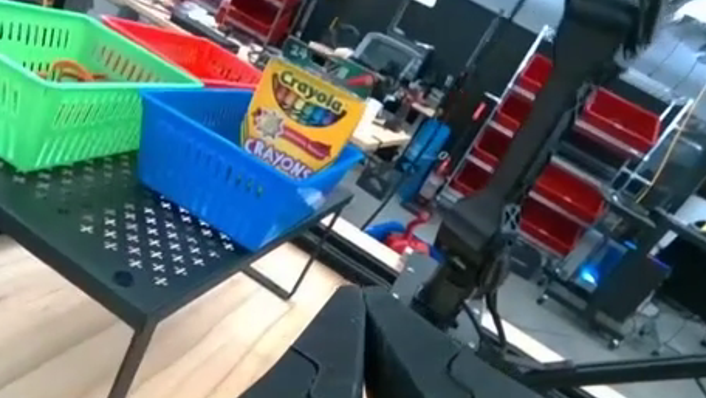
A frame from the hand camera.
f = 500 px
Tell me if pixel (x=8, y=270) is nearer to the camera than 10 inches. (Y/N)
N.
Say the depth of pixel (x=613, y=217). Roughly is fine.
I'd estimate 149 inches.
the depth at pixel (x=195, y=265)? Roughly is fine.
I'd say 10 inches.
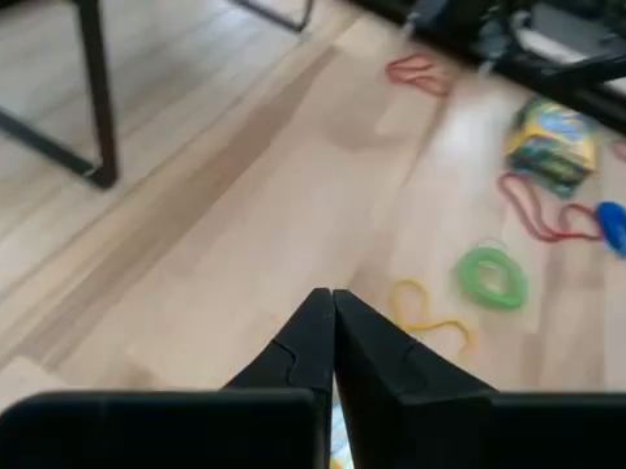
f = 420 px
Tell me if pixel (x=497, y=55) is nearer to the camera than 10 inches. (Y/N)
N.
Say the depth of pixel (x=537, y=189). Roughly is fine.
I'd estimate 16 inches.
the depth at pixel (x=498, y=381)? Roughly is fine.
I'd say 11 inches.
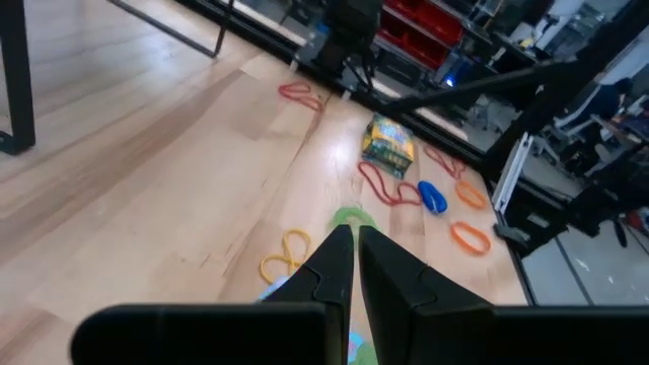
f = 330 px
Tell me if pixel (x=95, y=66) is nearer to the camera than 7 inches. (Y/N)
N.
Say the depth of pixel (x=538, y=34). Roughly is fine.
I'd estimate 133 inches.
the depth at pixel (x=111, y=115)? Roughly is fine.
I'd say 12 inches.
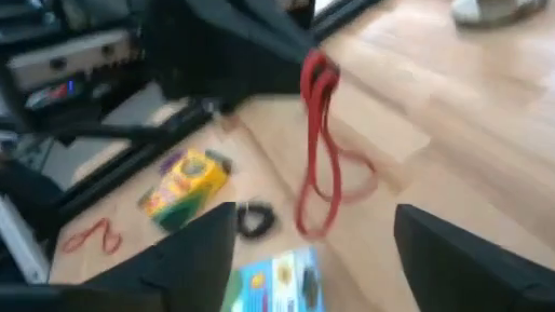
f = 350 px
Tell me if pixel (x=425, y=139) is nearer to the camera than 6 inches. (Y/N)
N.
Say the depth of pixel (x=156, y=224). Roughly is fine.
I'd estimate 16 inches.
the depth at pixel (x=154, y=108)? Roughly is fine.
I'd say 31 inches.
